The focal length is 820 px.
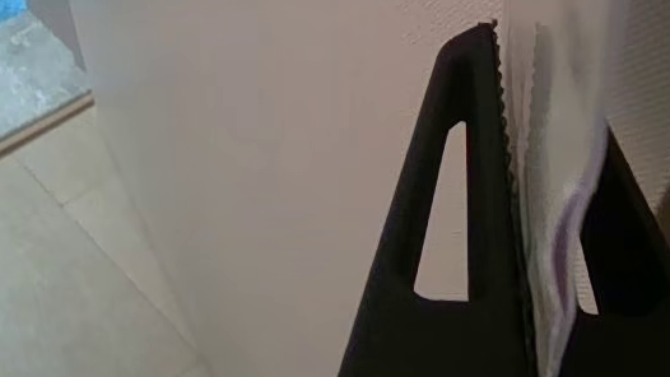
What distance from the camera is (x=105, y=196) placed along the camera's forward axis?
1198 millimetres

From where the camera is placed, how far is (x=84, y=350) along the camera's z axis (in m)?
1.067

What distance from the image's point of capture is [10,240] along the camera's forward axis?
45.44 inches

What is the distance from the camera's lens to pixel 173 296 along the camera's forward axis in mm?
1108

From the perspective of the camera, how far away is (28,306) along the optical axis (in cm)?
109.9

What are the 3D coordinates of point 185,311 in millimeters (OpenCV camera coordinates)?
(-180, 149, 1060)

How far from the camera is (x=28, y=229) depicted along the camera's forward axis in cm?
116.3

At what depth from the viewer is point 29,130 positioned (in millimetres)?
1253

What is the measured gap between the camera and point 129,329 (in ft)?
3.558

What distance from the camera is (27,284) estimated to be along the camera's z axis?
111.7cm
